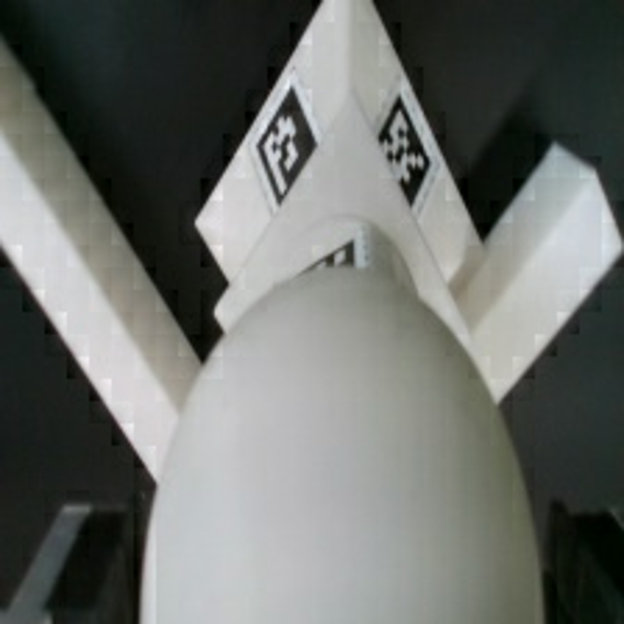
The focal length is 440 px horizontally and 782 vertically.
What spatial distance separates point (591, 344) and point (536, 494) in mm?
49

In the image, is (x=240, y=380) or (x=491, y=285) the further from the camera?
(x=491, y=285)

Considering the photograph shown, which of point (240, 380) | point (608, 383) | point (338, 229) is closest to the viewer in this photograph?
point (240, 380)

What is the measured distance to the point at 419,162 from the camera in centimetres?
17.1

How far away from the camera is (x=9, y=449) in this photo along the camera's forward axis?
21.9cm

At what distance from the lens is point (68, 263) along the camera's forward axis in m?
0.168

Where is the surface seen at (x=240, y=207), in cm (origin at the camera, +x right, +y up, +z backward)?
(-3.1, 2.3, -17.9)

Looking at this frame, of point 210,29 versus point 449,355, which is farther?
point 210,29

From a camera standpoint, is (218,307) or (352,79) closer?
(218,307)

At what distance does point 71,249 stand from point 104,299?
0.016 m

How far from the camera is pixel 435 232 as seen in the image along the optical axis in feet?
0.571

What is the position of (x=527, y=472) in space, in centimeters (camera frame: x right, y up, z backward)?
(10.3, -4.5, -21.6)

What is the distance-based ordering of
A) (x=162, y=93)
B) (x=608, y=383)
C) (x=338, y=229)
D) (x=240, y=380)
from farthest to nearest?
(x=608, y=383)
(x=162, y=93)
(x=338, y=229)
(x=240, y=380)

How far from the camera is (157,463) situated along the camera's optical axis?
0.183 metres

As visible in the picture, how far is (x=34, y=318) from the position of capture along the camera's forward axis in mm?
204

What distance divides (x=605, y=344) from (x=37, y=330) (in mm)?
262

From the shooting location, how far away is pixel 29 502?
0.225 m

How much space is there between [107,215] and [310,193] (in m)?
0.104

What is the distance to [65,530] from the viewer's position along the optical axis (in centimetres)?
7.6

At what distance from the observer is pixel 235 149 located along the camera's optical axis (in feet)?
0.610

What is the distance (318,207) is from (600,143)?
133 millimetres

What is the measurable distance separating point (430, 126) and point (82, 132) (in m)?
0.146

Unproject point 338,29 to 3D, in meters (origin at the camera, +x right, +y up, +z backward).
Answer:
(0.008, 0.058, -0.162)
